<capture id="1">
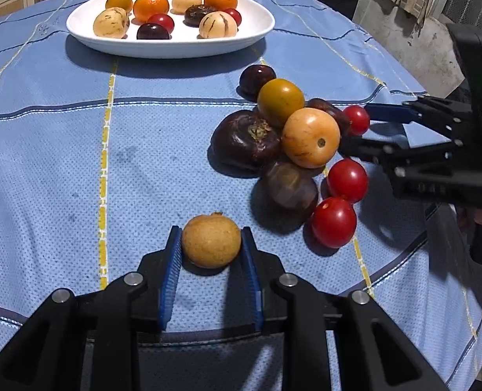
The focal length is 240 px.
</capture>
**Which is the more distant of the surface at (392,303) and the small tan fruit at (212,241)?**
surface at (392,303)

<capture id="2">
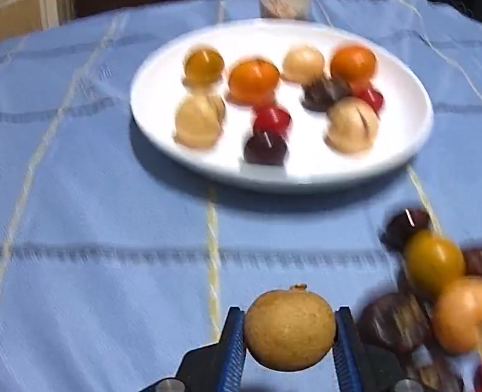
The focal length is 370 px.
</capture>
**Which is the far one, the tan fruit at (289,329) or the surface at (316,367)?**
surface at (316,367)

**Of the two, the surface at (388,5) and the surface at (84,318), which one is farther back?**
surface at (388,5)

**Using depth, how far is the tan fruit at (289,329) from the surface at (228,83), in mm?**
257

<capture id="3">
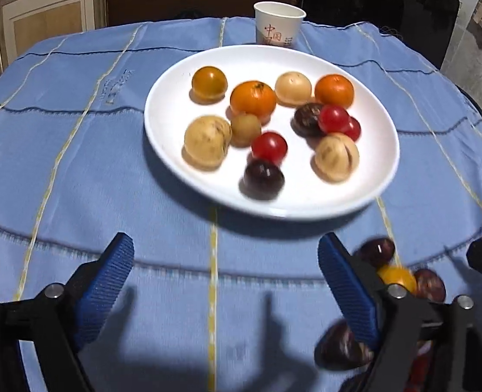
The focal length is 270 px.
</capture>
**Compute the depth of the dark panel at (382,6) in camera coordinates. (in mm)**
916

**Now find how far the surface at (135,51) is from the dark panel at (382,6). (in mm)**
1227

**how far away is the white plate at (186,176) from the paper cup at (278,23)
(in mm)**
251

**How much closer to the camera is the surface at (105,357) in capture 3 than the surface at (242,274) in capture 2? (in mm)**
78

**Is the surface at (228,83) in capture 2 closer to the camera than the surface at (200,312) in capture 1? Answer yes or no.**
No

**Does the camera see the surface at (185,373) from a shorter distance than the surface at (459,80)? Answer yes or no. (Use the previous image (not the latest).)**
Yes

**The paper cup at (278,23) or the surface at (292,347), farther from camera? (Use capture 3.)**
paper cup at (278,23)

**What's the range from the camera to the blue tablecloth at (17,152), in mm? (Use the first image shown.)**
120

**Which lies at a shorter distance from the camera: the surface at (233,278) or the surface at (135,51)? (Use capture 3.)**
surface at (233,278)

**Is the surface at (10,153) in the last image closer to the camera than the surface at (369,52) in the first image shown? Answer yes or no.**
Yes

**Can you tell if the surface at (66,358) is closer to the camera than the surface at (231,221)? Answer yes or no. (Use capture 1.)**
Yes

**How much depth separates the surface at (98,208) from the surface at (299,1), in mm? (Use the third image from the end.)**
312

